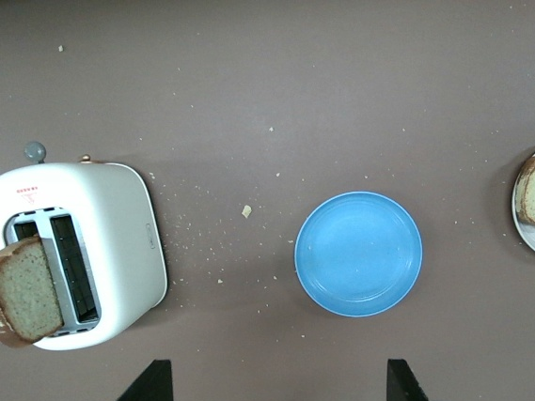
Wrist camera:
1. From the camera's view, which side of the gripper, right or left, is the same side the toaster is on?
Left
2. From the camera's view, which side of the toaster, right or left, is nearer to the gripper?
Right
